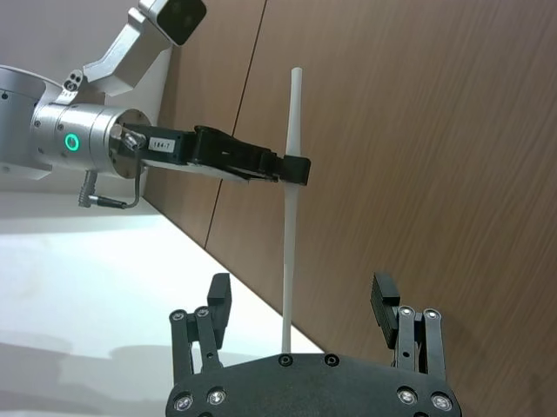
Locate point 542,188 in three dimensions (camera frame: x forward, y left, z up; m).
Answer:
(0.368, -0.286, 0.022)

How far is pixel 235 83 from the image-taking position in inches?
29.08

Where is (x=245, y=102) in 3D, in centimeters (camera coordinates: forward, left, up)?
(71.3, 7.1, 22.3)

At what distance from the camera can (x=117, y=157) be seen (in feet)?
0.855

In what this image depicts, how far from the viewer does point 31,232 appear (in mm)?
679

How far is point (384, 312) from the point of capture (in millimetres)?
154

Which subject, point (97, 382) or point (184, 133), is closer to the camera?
point (184, 133)

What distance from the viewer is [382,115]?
50.0 cm

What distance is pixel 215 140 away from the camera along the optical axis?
0.220 metres

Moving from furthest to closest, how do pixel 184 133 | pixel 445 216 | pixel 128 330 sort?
pixel 128 330 > pixel 445 216 > pixel 184 133

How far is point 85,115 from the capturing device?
261 mm

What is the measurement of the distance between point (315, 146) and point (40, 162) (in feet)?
1.325

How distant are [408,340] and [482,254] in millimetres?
331

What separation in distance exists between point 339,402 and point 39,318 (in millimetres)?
515

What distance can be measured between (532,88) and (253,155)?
34.5 cm

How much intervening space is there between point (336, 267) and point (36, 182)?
78.4 centimetres

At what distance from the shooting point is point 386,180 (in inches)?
19.52

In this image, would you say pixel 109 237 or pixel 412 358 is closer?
pixel 412 358

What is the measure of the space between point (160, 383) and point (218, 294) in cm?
33.6

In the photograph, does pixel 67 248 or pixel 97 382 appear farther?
pixel 67 248

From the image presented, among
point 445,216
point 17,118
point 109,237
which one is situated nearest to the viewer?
point 17,118

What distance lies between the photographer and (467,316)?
0.420m

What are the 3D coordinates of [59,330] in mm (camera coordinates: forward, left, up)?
(456, 297, -164)
